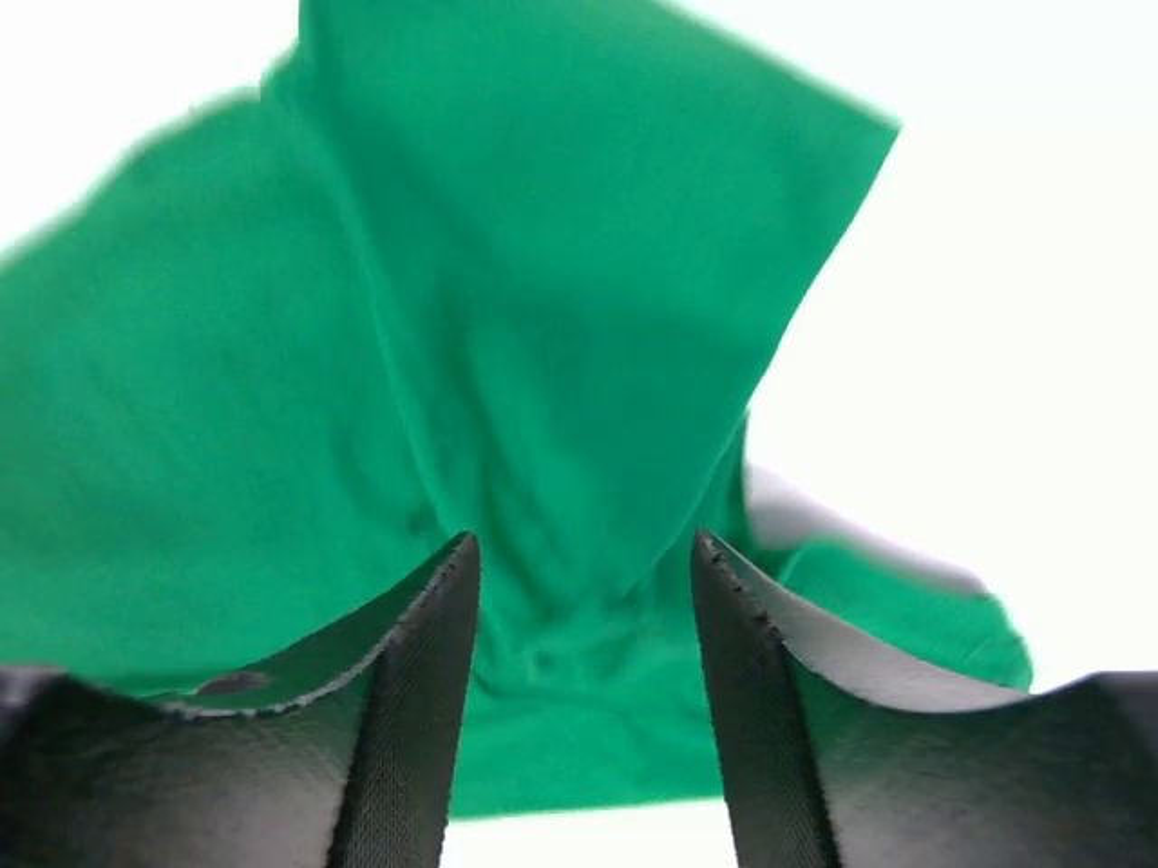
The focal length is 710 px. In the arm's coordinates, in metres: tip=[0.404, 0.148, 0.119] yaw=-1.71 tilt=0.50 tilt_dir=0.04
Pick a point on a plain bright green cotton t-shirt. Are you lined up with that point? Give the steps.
Plain bright green cotton t-shirt: pixel (473, 275)
Where the gripper would land: (618, 385)
Error right in the image ≈ -0.048 m
Error up in the image ≈ 0.037 m
Image right, in the arm's axes = (cos(yaw), sin(yaw)) = (cos(-1.71), sin(-1.71)) = (-0.139, -0.990)
Image up, in the arm's axes = (-sin(yaw), cos(yaw)) = (0.990, -0.139)
Move = error right × image right + error up × image up = -0.048 × (-0.139, -0.990) + 0.037 × (0.990, -0.139) = (0.043, 0.042) m
New position = tip + move = (0.404, 0.148) + (0.043, 0.042) = (0.447, 0.190) m
Distance to move = √(0.043² + 0.042²) = 0.060 m
Lined up (within 0.02 m)? 0.060 ≥ 0.02, so no
